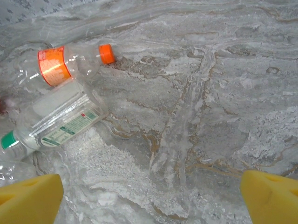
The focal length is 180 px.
Give the depth of the orange-cap bottle near column 61, row 65 relative to the camera. Give it in mm.
=> The depth of the orange-cap bottle near column 61, row 65 is 276 millimeters.
Quick one: the surface at column 289, row 208 nearer the lens than the green-cap bottle near column 58, row 119? Reply YES or NO.
=> YES
What depth does the camera see the surface at column 145, row 42 at in mm?
=> The surface at column 145, row 42 appears at a camera distance of 314 millimeters.
